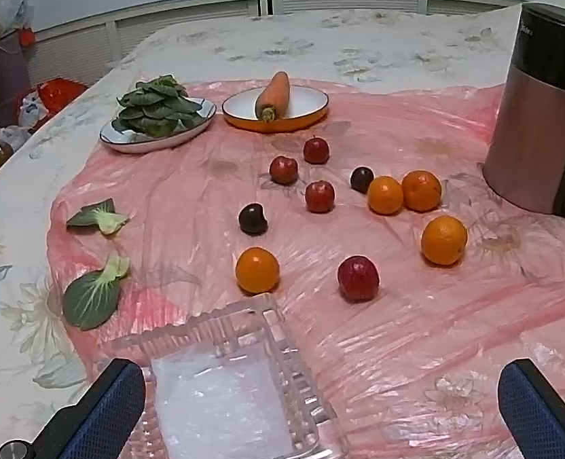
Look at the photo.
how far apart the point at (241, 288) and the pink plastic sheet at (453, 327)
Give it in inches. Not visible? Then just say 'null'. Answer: 7.0in
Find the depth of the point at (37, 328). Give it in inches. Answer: 12.7in
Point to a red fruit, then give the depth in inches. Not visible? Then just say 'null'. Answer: (358, 278), 12.6in
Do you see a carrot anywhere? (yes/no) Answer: yes
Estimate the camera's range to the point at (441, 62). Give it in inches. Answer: 35.0in
